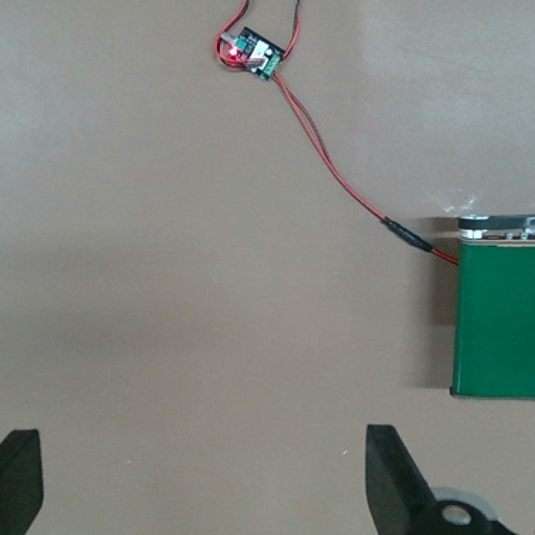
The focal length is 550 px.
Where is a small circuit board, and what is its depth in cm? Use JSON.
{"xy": [263, 56], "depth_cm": 55.5}
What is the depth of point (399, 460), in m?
0.127
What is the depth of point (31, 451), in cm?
14.4
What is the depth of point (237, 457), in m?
0.629
